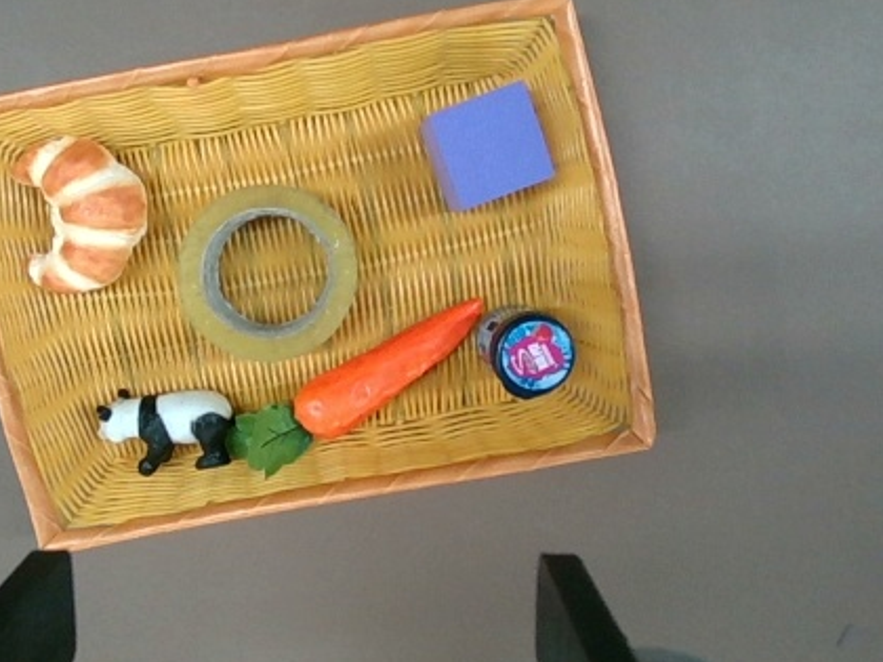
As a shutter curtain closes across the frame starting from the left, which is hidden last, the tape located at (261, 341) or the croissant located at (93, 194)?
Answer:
the tape
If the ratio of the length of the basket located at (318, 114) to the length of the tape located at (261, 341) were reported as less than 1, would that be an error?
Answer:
yes
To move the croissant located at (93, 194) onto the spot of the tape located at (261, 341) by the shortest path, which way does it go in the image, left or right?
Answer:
right
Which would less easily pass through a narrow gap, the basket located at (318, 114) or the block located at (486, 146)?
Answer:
the basket
